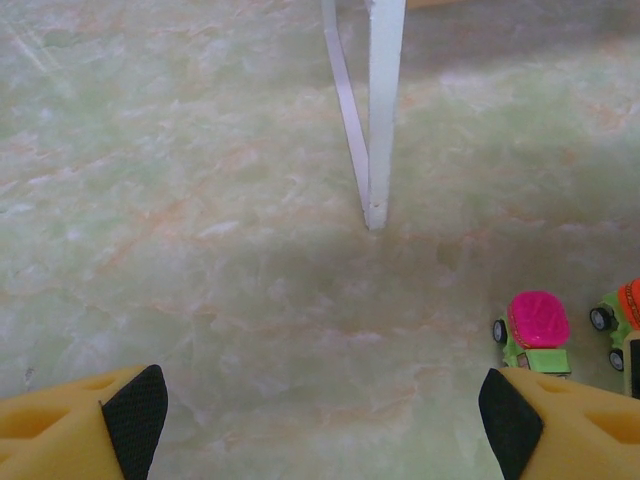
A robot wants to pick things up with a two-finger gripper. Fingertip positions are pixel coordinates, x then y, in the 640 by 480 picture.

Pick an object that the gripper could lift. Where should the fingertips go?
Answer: [[479, 339], [570, 340]]

